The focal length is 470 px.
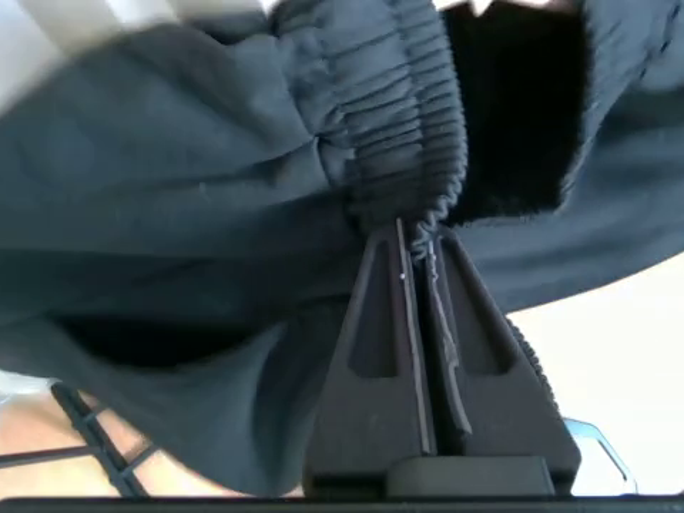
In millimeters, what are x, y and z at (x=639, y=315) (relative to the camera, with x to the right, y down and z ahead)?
(835, 166, 1234)

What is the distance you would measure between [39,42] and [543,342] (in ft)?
3.99

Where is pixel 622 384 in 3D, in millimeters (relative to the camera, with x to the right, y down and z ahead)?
(745, 340, 1170)

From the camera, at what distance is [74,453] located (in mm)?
1070

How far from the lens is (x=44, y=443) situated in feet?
3.96

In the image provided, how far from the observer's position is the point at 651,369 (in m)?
1.18

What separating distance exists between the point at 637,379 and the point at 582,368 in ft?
0.49

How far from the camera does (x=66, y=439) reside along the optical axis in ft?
3.94

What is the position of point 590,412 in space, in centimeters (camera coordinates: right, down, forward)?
(64.6, 40.6, 115.1)

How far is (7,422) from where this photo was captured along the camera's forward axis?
4.044ft

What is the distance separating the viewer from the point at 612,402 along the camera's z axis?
115.6 centimetres

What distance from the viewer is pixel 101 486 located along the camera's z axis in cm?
114.6

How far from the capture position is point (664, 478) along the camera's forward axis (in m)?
1.08

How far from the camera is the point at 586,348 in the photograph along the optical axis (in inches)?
47.60
